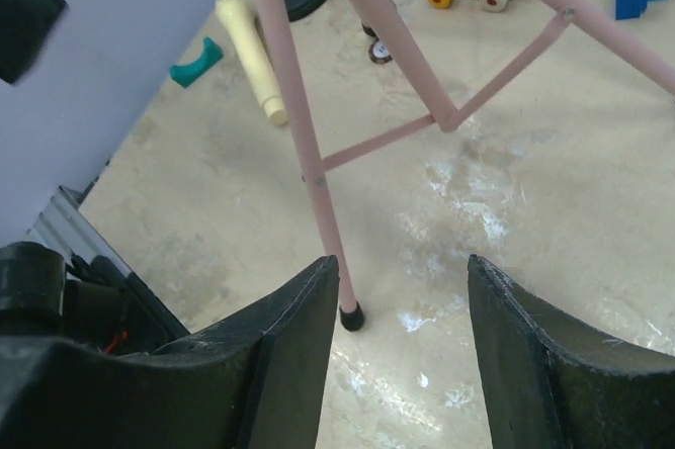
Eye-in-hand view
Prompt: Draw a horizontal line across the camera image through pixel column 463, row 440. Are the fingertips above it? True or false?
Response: True.

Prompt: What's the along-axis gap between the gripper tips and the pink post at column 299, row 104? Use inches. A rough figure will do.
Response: 5 in.

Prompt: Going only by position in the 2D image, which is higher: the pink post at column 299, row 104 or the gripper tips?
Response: The pink post at column 299, row 104.

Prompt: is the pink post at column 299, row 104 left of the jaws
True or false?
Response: True.

